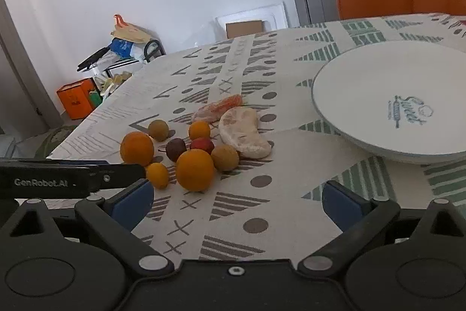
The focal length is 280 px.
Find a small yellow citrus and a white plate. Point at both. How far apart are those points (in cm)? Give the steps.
Small yellow citrus: at (157, 175), depth ≈ 26.2 cm
White plate: at (412, 101), depth ≈ 25.3 cm
Gap in the image plane ≈ 27.2 cm
Depth gap = 26.2 - 25.3 = 0.9 cm
Distance = √(gap in the image plane² + depth gap²) = √(27.2² + 0.9²) = 27.2 cm
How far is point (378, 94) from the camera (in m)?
0.28
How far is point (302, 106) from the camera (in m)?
0.31
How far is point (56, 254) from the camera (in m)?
0.05
